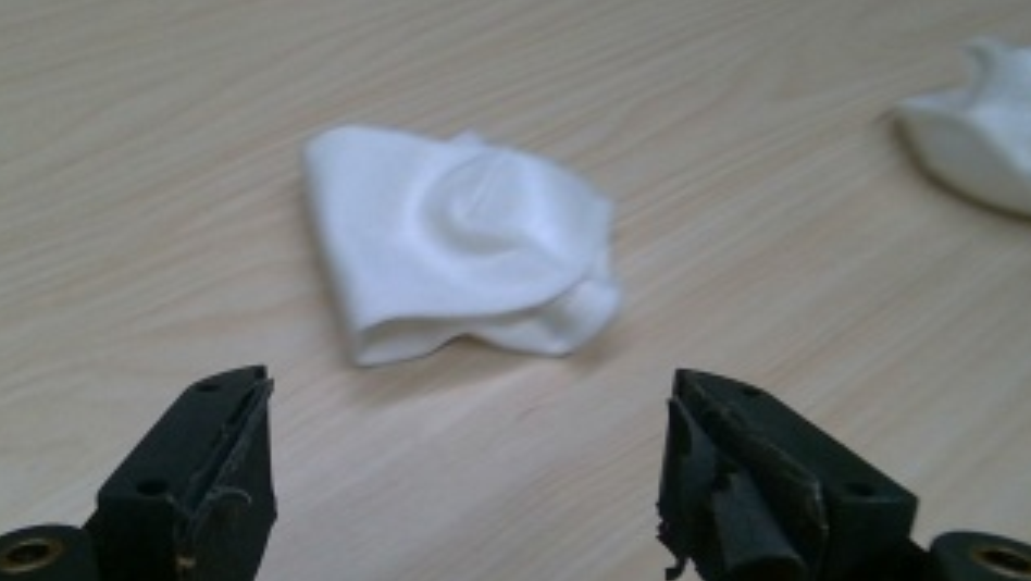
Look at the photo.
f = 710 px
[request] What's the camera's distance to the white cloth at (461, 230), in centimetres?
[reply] approximately 19.5 cm
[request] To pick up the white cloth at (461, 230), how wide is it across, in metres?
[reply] approximately 0.082 m
